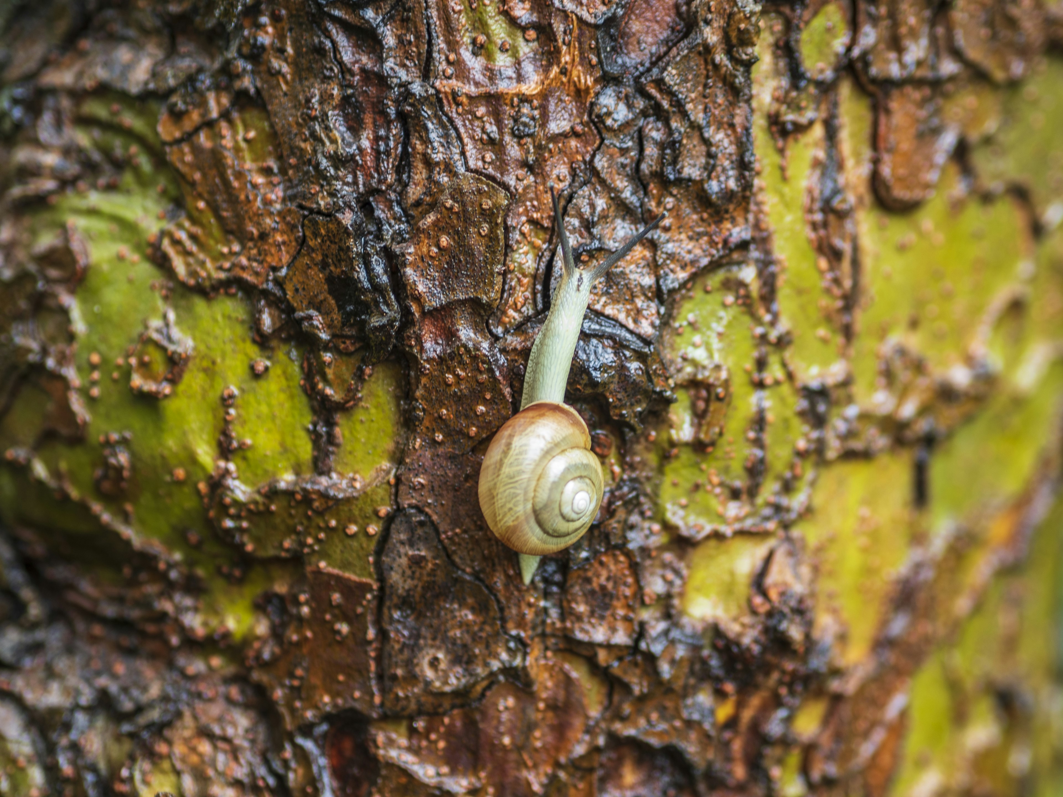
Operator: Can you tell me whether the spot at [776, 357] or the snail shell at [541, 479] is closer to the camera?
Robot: The snail shell at [541, 479]
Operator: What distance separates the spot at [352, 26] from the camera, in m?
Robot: 0.115 meters
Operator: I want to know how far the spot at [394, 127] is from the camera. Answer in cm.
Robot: 11.5 centimeters
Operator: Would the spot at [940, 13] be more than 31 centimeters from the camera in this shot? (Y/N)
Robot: N
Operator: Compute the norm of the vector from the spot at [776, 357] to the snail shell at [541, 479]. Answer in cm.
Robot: 4.2 centimeters
